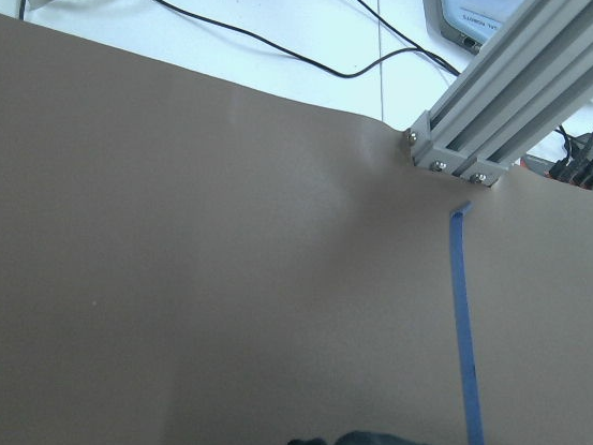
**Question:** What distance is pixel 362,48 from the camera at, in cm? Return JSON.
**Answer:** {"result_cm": 56.2}

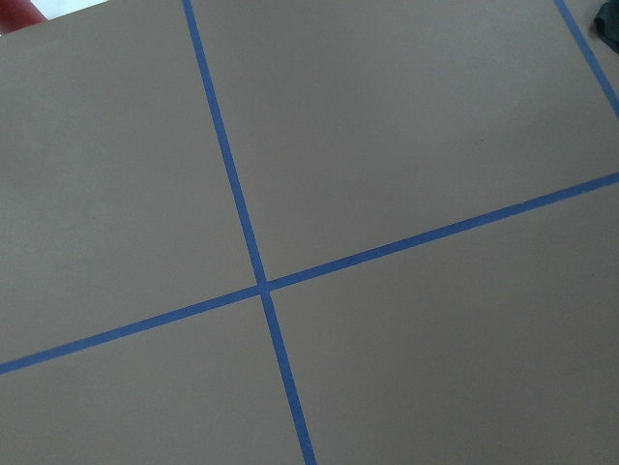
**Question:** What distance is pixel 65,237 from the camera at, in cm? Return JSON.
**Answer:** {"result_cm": 42.2}

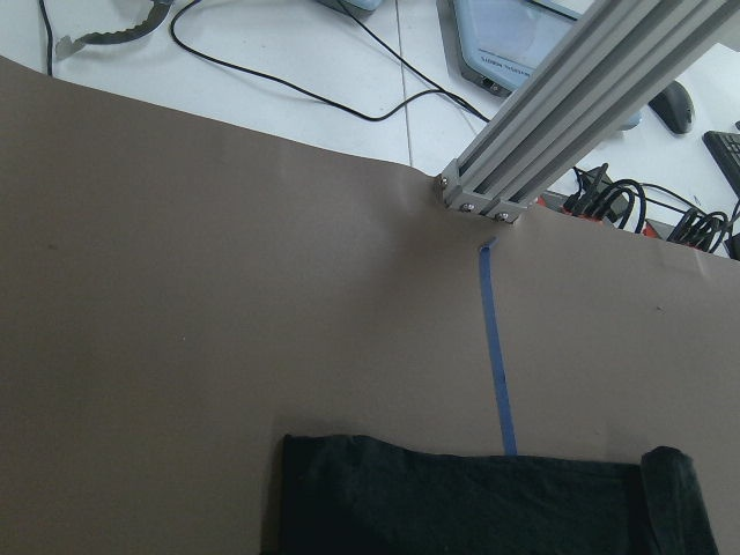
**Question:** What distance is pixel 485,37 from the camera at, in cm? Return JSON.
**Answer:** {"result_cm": 71.8}

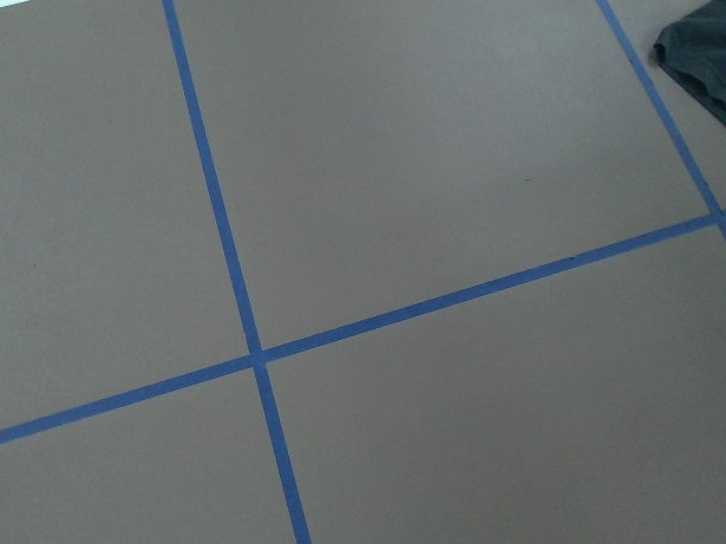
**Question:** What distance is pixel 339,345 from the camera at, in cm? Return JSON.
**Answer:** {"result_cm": 42.6}

